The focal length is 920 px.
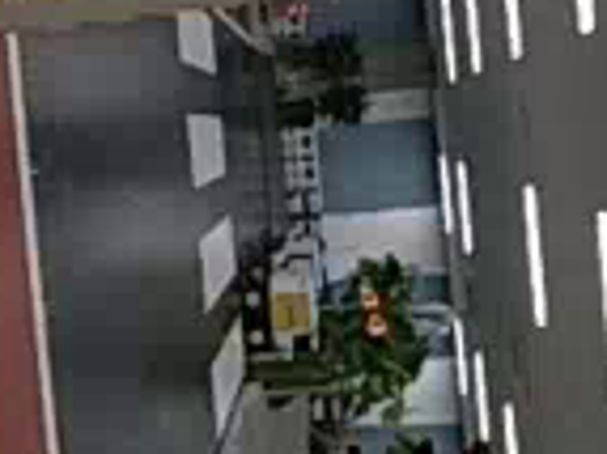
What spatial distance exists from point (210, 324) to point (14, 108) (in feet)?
13.903

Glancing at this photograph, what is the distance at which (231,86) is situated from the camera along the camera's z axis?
31.628ft

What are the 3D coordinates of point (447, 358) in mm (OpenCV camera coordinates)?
(1548, 1476, 11266)

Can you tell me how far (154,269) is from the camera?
5245mm

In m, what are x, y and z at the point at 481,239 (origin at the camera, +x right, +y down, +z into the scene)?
(1.713, 0.105, 9.952)

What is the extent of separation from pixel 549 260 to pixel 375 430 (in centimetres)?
292.7

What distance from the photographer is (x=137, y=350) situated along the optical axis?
462.3 centimetres

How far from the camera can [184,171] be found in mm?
6501

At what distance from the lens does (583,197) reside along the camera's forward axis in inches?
282.02

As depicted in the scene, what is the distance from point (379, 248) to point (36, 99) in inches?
335.59

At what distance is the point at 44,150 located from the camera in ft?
11.013

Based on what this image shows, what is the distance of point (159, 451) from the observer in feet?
16.294

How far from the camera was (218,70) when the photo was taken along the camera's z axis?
8.777 meters

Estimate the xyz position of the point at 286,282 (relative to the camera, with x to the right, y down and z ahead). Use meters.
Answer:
(-0.212, 0.538, 9.390)

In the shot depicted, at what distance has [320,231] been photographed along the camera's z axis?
11.634 metres
